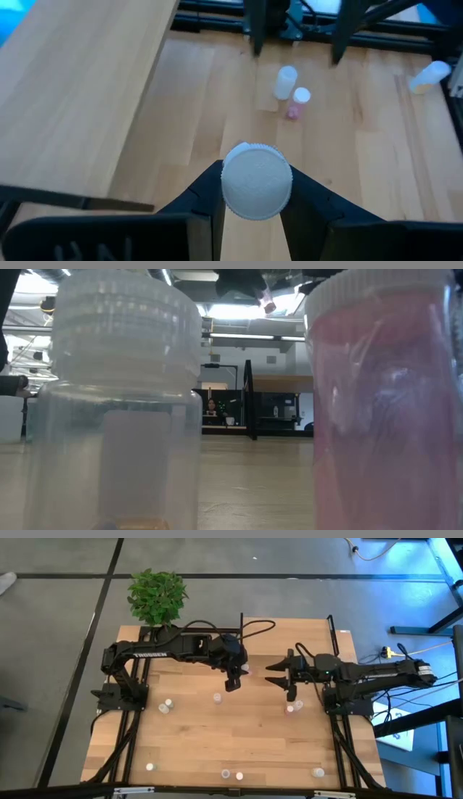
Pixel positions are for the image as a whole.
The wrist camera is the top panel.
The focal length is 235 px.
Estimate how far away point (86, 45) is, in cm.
30.1
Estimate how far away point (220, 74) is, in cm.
46.7
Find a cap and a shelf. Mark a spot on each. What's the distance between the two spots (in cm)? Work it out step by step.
Cap: pixel (226, 190), depth ≈ 8.2 cm
Shelf: pixel (72, 80), depth ≈ 27.8 cm
Offset in the image plane ≈ 20.8 cm
Depth offset = 27.8 - 8.2 = 19.6 cm
Straight-line distance = √(offset in the image plane² + depth offset²) = √(20.8² + 19.6²) = 28.6 cm
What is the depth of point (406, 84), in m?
0.469
